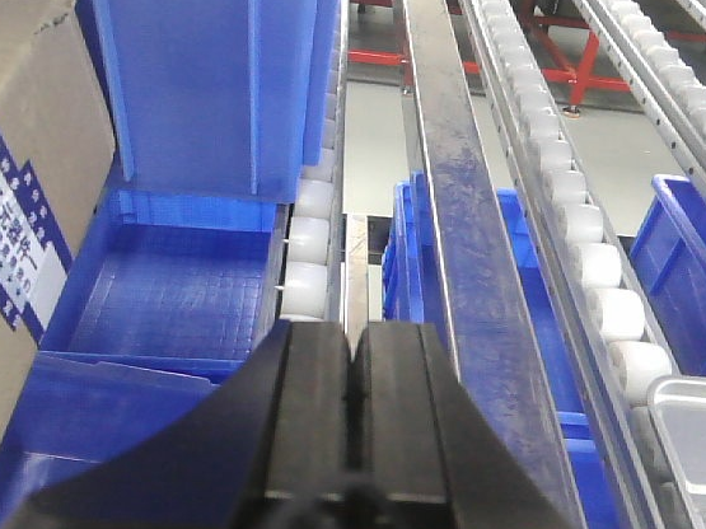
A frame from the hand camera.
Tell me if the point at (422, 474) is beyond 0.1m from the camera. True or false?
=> False.
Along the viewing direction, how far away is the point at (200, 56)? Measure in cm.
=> Maybe 27.6cm.
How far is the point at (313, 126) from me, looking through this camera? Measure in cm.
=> Estimated at 34.7cm.
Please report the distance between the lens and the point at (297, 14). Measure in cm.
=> I'd say 26.7cm.
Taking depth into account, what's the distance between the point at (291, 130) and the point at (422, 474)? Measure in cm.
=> Best guess: 26.2cm.
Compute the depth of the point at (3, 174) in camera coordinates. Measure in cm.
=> The camera is 21.3cm from the point at (3, 174).
